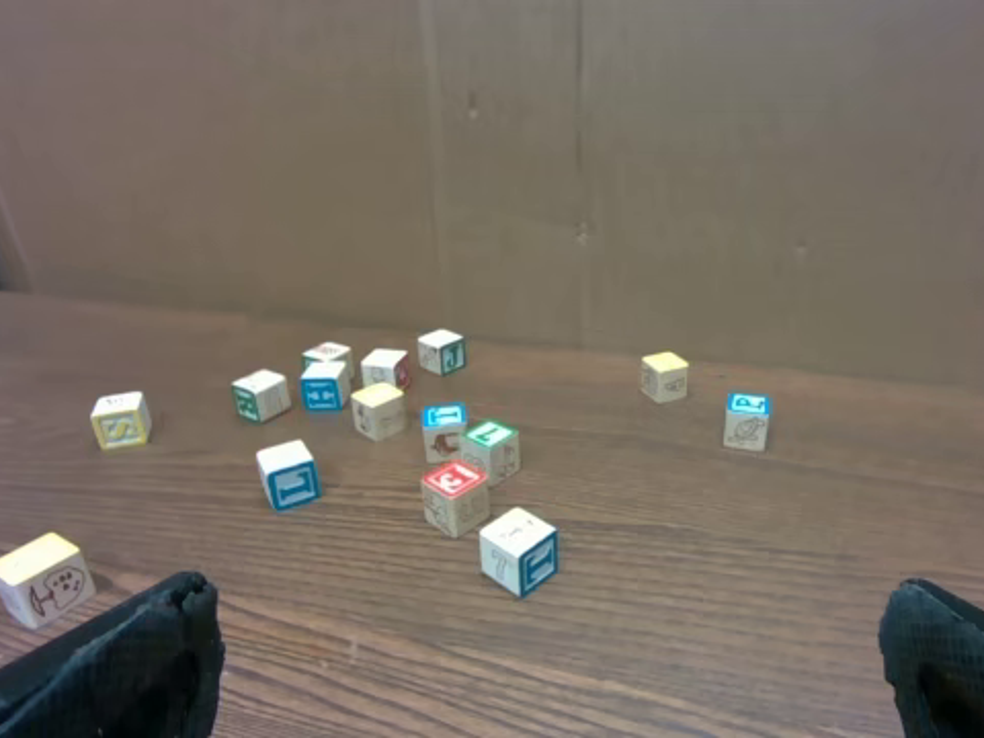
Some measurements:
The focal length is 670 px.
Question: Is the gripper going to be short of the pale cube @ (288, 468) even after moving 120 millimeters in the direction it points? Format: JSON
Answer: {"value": true}

